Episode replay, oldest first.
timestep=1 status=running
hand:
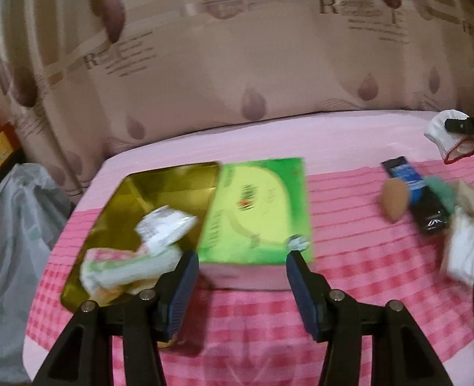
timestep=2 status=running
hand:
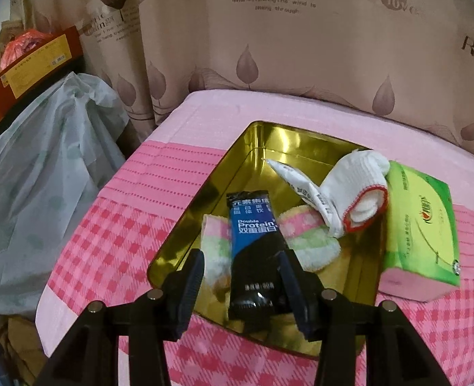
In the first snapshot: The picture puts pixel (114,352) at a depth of 15.2 centimeters.
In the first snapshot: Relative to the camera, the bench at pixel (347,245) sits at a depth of 20.1 centimeters.
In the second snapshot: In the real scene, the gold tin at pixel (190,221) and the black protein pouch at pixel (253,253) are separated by 7.7 centimeters, point to point.
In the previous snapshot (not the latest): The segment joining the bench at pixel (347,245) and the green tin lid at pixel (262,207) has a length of 11.0 centimeters.
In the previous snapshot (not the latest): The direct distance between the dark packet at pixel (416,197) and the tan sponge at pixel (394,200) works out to 5.0 centimeters.
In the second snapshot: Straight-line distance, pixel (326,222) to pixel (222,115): 29.2 centimeters.
